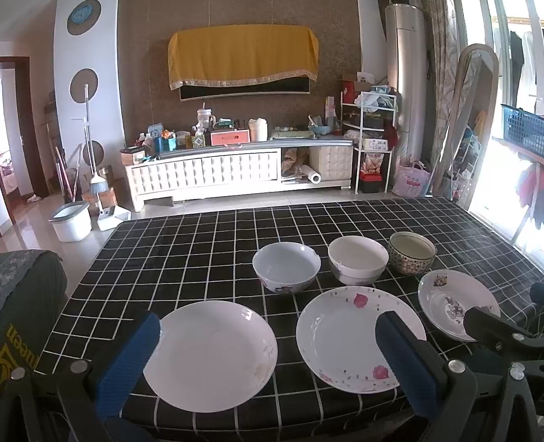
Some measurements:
Depth of the white bowl at (357,259) from the viewer? It's 0.468 m away.
Do you see a white TV cabinet anywhere? Return a boolean. true
Give me the depth of the picture-decorated plate at (455,303). About 0.359 m.
Estimate the camera's range to point (211,148). That's 1.669 m.
